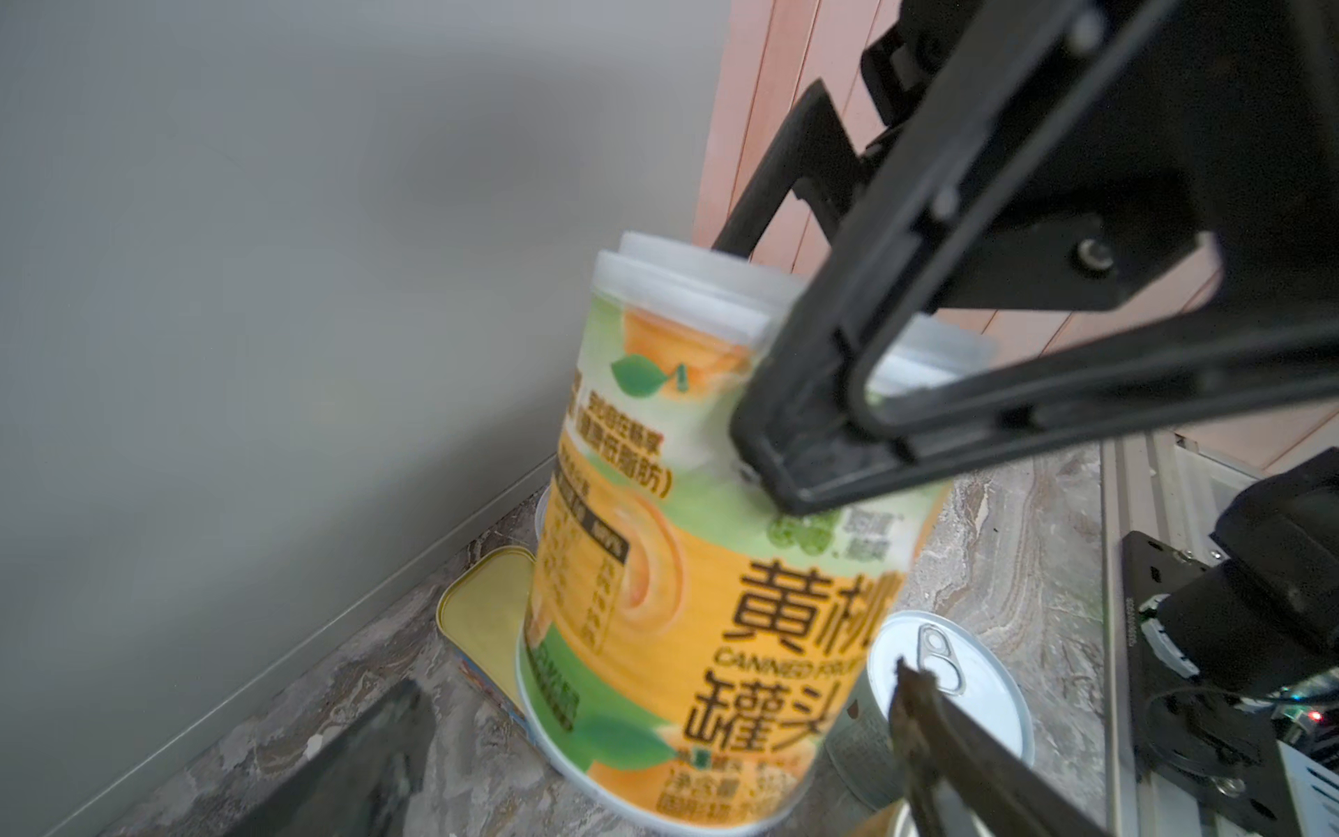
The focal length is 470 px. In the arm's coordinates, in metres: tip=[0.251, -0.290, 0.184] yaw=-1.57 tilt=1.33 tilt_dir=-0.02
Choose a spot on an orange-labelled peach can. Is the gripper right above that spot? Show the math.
Orange-labelled peach can: pixel (708, 608)
Going straight down, the gripper lands at: (652, 702)
Offset right in the picture: about 0.004 m
Offset up in the picture: about -0.001 m
Picture right, in the arm's axes = (cos(yaw), sin(yaw)) = (cos(-1.57), sin(-1.57)) = (0.001, -1.000)
Picture up, in the arm's axes = (-sin(yaw), cos(yaw)) = (1.000, 0.001)
Move = offset right * picture right + offset up * picture up = 0.004 * (0.001, -1.000) + (-0.001) * (1.000, 0.001) = (-0.001, -0.004) m
Target = tip + move = (0.251, -0.290) + (-0.001, -0.004) = (0.250, -0.294) m
Length of the move = sqrt((-0.001)^2 + (-0.004)^2) = 0.004 m
Lined up (within 0.02 m)? 0.004 < 0.02, so yes
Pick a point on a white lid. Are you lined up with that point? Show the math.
White lid: pixel (918, 637)
Going straight down, the gripper lands at: (652, 702)
Offset right in the picture: about 0.147 m
Offset up in the picture: about 0.077 m
Picture right, in the arm's axes = (cos(yaw), sin(yaw)) = (cos(-1.57), sin(-1.57)) = (0.001, -1.000)
Picture up, in the arm's axes = (-sin(yaw), cos(yaw)) = (1.000, 0.001)
Move = offset right * picture right + offset up * picture up = 0.147 * (0.001, -1.000) + 0.077 * (1.000, 0.001) = (0.077, -0.147) m
Target = tip + move = (0.251, -0.290) + (0.077, -0.147) = (0.328, -0.437) m
Length of the move = sqrt(0.077^2 + (-0.147)^2) = 0.166 m
Lined up (within 0.02 m)? 0.166 >= 0.02, so no
